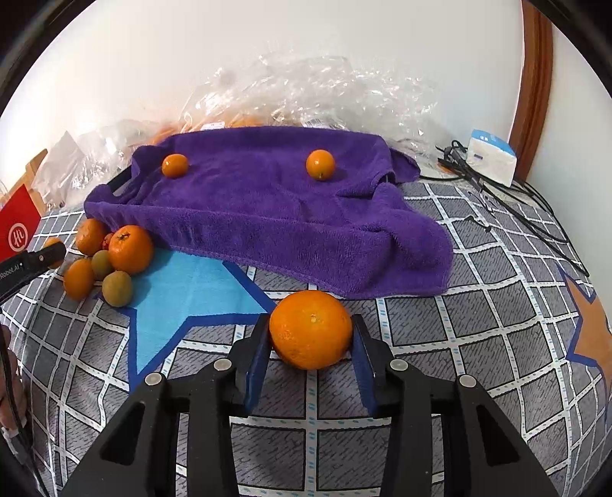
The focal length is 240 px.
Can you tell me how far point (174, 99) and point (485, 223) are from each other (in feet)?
1.953

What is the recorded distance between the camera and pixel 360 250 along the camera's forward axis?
13.1 cm

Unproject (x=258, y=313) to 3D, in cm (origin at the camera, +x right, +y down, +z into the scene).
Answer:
(-3.2, 3.3, 13.9)

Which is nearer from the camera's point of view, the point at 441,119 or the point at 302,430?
the point at 302,430

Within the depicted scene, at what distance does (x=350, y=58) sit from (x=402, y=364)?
0.473 metres

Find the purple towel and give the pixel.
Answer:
(268, 214)

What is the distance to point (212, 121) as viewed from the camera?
0.332 metres

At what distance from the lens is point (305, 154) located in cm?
28.1

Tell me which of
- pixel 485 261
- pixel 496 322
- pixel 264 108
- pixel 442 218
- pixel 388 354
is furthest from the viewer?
pixel 264 108

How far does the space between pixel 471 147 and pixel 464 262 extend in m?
0.254

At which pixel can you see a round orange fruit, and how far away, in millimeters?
(311, 330), 96 millimeters

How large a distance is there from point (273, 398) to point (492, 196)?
1.113 feet

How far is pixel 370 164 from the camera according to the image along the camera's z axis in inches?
9.04

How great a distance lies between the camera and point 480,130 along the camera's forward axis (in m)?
0.328

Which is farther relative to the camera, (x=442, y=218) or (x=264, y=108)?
(x=264, y=108)

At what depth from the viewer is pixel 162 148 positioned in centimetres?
28.1

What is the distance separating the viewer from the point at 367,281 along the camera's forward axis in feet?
0.452

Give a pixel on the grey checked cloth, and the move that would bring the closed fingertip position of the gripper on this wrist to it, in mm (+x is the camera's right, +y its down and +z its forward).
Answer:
(478, 344), offset (105, 17, -15)

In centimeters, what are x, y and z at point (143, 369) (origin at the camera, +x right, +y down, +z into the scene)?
(-10.2, 6.6, 10.5)

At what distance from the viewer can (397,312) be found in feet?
0.447
